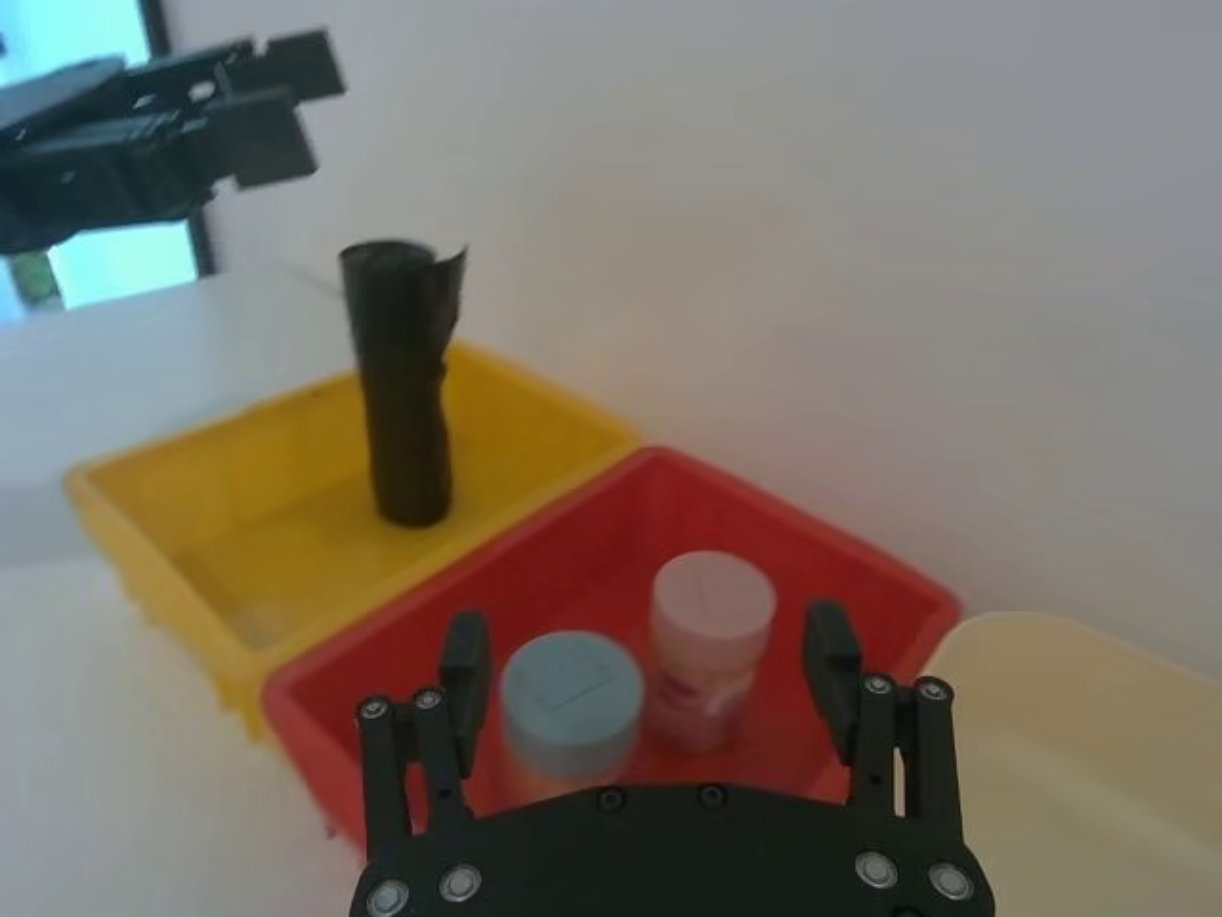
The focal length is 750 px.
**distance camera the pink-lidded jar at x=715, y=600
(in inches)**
roughly 12.2 inches

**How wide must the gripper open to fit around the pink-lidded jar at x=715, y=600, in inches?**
roughly 1.8 inches

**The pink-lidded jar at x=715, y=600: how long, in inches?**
roughly 3.5 inches

